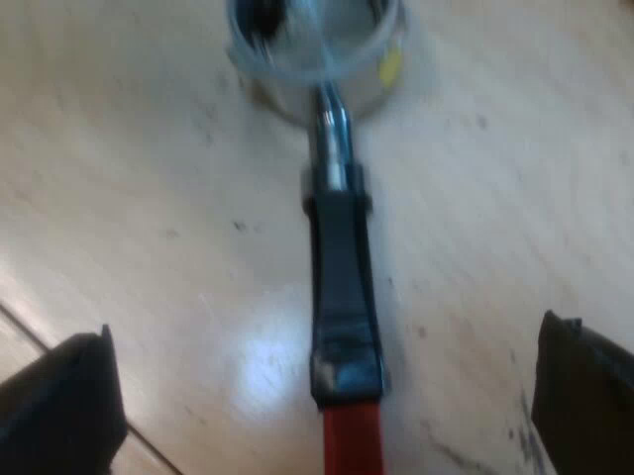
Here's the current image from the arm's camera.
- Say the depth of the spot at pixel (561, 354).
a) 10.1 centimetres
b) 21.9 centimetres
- a)
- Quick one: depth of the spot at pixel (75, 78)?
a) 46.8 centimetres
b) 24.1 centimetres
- b)
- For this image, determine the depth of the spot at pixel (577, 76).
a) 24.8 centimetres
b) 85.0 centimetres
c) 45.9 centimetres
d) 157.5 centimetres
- a)
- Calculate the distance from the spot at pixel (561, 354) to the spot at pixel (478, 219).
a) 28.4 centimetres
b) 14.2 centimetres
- b)
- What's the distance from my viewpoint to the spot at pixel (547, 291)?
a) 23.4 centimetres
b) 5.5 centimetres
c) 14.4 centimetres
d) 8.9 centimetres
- a)
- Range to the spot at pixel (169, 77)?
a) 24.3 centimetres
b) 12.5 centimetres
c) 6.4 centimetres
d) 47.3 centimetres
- a)
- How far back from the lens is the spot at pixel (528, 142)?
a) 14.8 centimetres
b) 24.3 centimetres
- b)
